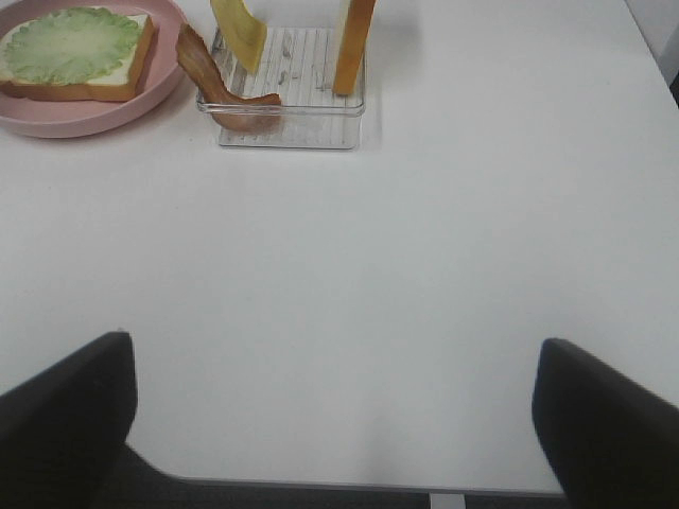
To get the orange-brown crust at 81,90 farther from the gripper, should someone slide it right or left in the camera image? left
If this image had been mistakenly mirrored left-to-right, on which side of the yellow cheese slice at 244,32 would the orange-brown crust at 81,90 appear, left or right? right
